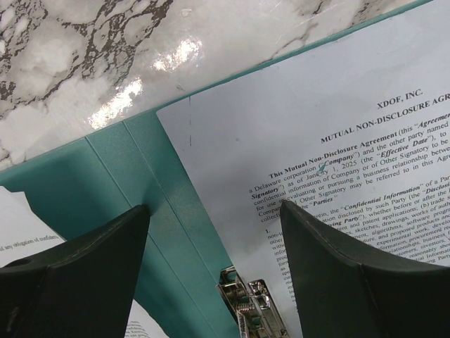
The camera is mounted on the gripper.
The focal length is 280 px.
<question>Would the tool's pointing direction hit within 2 centimetres of the folder seen at x=126, y=176? True or false?</question>
<answer>False</answer>
<question>What forward advance puts the fingertips level with the folder seen at x=126, y=176 in centimeters? Reply in plain English.</question>
<answer>0.9 centimetres more.</answer>
